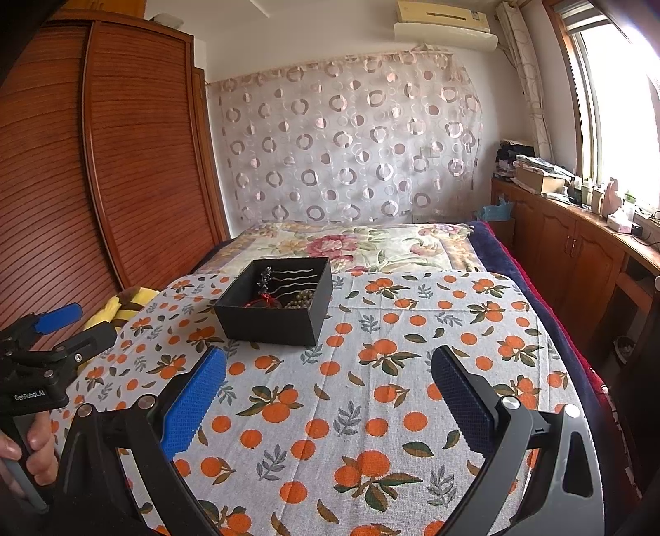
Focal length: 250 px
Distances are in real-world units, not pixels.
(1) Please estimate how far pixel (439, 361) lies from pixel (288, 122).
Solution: About 224.6 cm, straight-line.
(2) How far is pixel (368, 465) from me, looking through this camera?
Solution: It's 16.1 cm away.
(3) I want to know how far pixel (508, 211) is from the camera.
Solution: Close to 147.6 cm.
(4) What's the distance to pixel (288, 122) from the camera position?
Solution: About 184.7 cm.
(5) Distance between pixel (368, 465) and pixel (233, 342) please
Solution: About 22.7 cm apart.
